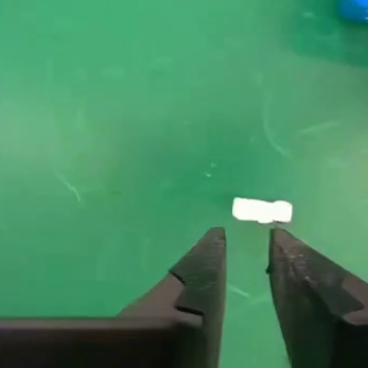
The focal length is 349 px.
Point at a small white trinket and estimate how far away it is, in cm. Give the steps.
Position in the image: (262, 210)
Endpoints: (233, 209), (292, 213)
Size in the image = √((292 - 233)² + (213 - 209)²) = 59 px
Real size ≈ 3.7 cm
Depth = focal length × real size / size in the image = 349 × 3.7 / 59 = 21.9 cm
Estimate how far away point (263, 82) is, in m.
0.201
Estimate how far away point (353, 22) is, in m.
0.195
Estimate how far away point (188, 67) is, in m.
0.199
